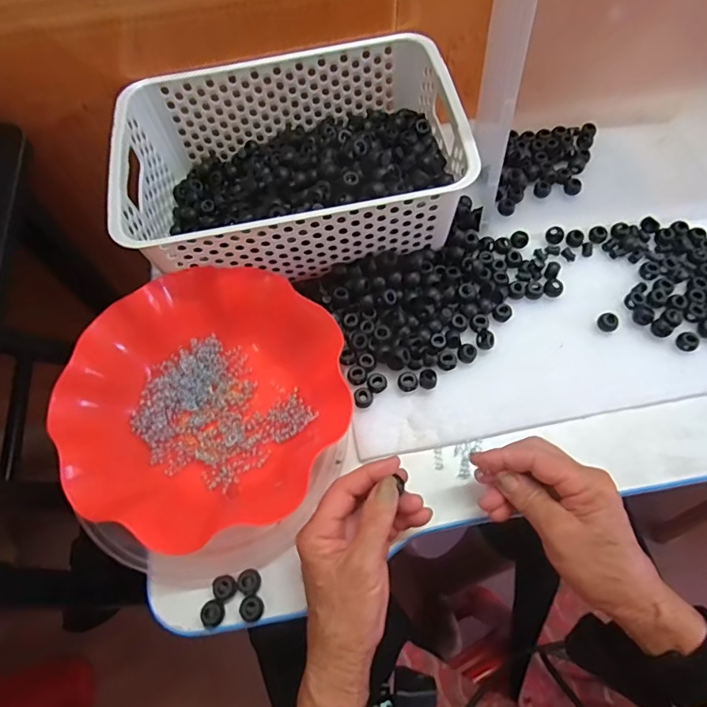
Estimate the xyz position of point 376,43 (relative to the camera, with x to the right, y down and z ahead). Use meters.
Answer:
(0.023, -0.306, 0.482)

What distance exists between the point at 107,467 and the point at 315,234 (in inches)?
9.98

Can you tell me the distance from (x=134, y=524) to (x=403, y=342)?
25.4 cm

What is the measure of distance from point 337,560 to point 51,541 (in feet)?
1.152

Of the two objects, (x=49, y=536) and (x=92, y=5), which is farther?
(x=49, y=536)

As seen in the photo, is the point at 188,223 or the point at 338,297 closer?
the point at 338,297

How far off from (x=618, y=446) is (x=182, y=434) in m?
0.380

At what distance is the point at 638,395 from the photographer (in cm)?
43.5

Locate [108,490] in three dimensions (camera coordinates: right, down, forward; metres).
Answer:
(-0.187, 0.105, 0.373)

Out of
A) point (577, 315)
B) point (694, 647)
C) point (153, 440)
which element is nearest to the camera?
point (694, 647)

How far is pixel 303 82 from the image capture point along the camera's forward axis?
501 millimetres

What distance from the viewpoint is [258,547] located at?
0.392 metres

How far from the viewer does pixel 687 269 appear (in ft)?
1.570

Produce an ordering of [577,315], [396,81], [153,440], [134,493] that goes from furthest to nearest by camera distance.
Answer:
[396,81] > [577,315] > [153,440] > [134,493]

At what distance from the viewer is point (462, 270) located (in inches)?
18.68

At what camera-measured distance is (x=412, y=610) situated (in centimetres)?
83.1

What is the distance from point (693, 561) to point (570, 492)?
2.844 ft

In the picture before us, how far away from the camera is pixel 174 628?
364mm

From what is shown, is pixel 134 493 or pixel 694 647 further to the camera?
pixel 134 493

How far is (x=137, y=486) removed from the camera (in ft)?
1.277

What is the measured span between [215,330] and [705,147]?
584mm

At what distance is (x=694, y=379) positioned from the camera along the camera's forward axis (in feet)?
1.441

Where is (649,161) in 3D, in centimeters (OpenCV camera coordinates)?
(33.5, -21.7, 55.2)
